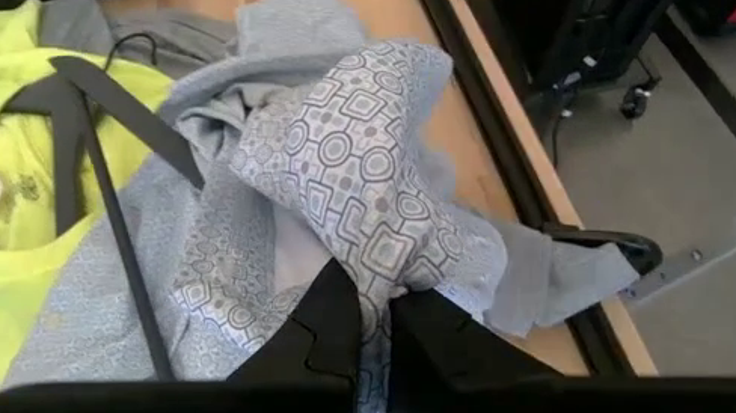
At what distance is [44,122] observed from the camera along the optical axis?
0.404 m

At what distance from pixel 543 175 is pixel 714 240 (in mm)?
275

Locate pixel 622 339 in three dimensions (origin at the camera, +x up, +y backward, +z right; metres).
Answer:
(-0.089, -0.345, 0.168)

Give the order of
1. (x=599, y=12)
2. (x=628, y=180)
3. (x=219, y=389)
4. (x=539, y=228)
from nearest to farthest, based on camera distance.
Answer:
(x=219, y=389) < (x=539, y=228) < (x=599, y=12) < (x=628, y=180)

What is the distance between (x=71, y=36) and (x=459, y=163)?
1.303 ft

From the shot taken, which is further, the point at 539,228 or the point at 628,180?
the point at 628,180

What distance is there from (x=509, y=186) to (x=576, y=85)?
936 mm

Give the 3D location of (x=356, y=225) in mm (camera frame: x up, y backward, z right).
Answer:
(-4, -97, -2)

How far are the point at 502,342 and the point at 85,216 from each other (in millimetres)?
380

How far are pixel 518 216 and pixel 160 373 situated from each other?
283 millimetres

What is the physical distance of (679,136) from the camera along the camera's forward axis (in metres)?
1.364

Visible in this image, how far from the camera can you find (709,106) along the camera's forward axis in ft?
4.603

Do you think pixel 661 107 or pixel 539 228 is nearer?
pixel 539 228

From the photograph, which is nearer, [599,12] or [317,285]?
[317,285]

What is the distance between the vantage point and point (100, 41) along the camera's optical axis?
453 millimetres

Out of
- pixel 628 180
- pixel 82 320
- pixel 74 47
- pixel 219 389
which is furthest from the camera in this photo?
pixel 628 180

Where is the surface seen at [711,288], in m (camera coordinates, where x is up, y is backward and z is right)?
(-0.185, -1.186, 0.772)

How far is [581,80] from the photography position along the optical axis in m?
1.213

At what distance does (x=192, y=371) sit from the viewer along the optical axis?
28.6cm

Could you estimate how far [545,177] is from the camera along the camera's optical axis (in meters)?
0.403

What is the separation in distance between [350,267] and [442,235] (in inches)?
0.76

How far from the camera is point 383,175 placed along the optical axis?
0.326 feet

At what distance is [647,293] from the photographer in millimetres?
679
